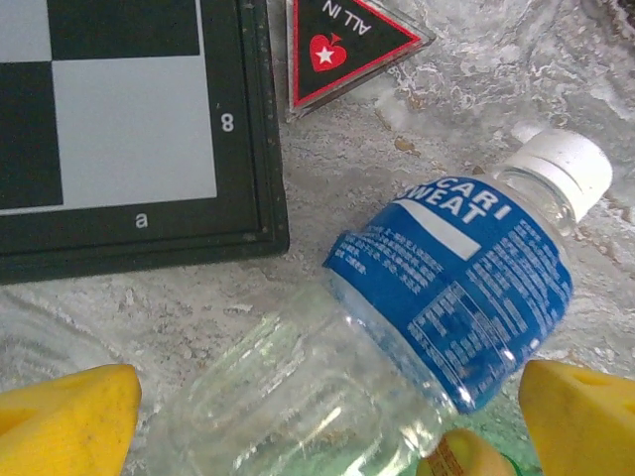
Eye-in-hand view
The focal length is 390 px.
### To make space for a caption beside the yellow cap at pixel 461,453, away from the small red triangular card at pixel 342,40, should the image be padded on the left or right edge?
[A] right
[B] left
[A]

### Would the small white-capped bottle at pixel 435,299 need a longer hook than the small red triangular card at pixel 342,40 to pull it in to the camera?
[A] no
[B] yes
[A]

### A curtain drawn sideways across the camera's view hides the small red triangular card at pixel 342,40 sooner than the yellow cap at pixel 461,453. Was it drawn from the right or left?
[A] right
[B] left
[B]

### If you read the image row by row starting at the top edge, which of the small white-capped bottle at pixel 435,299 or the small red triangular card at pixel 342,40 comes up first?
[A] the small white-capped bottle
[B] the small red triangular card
[B]

